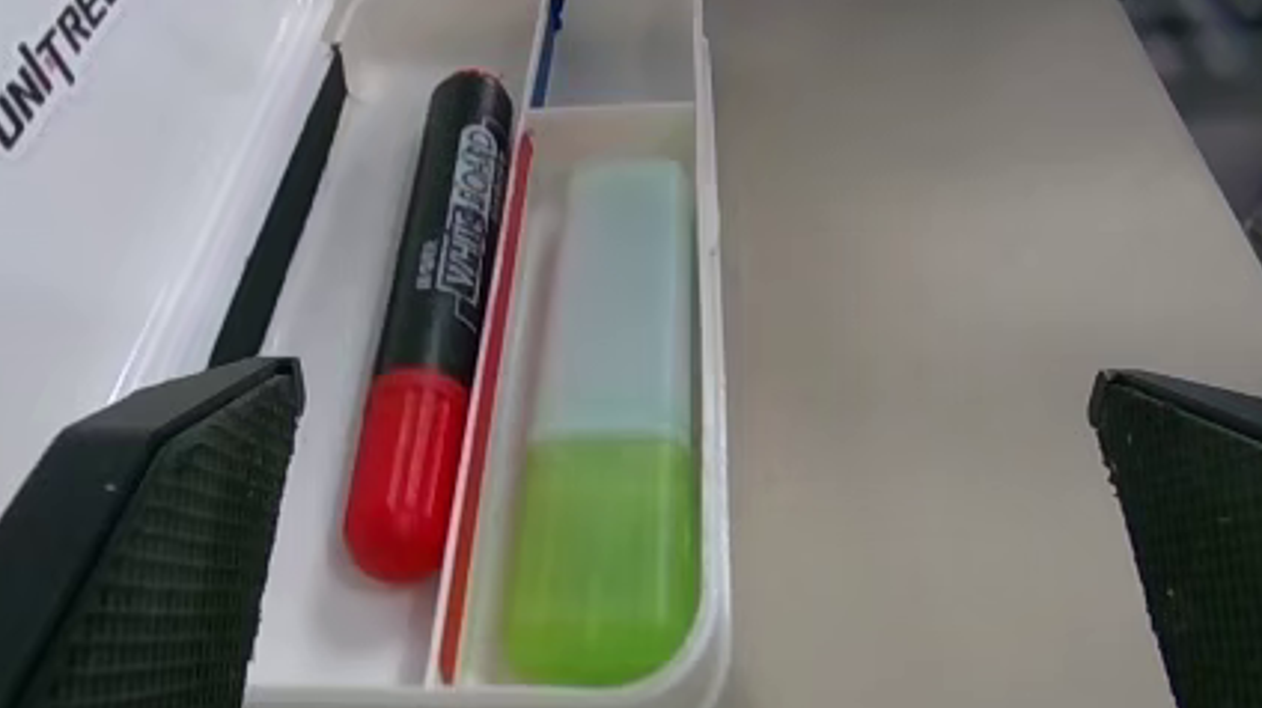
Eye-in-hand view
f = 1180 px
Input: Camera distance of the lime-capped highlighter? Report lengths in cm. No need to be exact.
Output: 15 centimeters.
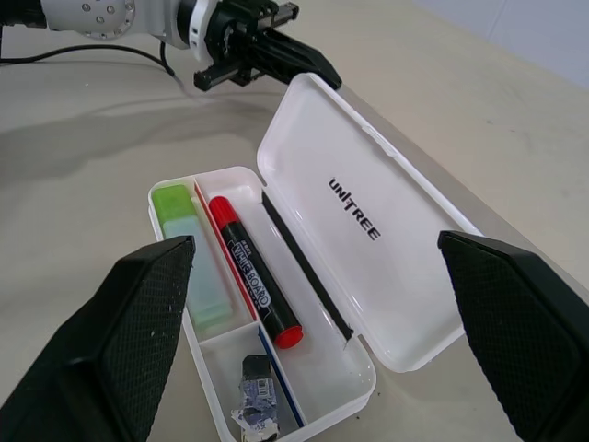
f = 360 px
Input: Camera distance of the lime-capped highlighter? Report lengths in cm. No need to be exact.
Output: 23 centimeters.
